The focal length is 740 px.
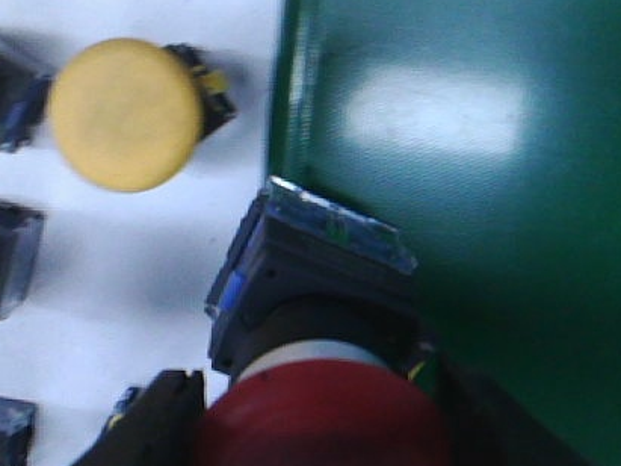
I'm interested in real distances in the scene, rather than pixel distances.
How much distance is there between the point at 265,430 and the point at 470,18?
12.9 cm

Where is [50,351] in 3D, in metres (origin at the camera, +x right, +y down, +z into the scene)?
(-0.098, 0.045, 0.279)

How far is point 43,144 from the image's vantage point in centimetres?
26.5

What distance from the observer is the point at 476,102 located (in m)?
0.19

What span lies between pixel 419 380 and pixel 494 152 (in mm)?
65

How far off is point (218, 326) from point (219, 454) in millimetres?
51

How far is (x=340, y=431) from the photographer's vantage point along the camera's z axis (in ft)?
0.32

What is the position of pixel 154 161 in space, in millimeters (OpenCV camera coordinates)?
(-40, -18, 191)

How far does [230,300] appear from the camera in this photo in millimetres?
146

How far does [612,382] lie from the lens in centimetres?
20.5

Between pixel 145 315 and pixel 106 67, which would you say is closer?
pixel 106 67

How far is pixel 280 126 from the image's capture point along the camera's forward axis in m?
0.20

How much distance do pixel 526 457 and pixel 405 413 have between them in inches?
0.69

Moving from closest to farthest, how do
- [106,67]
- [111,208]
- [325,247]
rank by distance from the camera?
[325,247]
[106,67]
[111,208]

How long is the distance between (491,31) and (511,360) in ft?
0.29

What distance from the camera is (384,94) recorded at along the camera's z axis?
0.19 meters

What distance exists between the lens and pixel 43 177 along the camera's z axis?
0.27 m

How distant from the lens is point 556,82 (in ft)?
0.63

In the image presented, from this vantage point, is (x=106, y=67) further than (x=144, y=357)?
No

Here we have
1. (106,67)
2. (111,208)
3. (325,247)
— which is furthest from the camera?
(111,208)

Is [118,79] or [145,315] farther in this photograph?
[145,315]

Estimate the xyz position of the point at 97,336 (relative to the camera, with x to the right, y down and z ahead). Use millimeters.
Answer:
(-80, 39, 278)
